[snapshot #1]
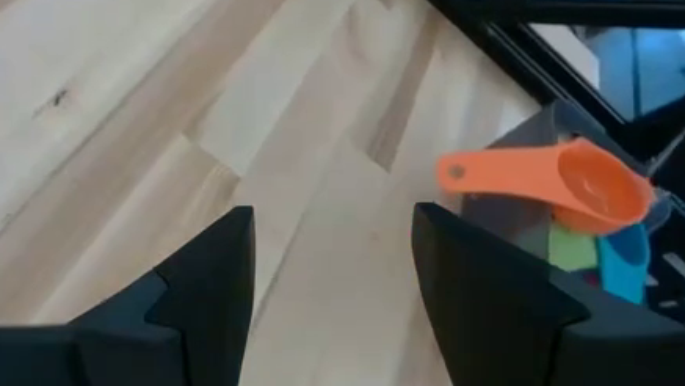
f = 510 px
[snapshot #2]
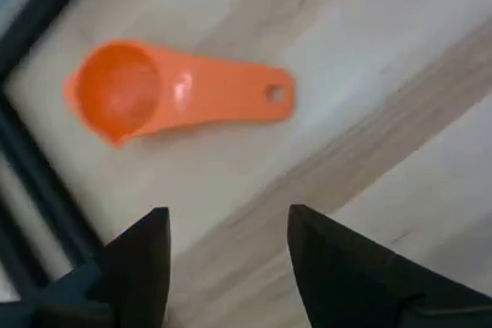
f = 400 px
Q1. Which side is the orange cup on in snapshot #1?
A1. right

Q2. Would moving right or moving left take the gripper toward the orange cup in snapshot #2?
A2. left

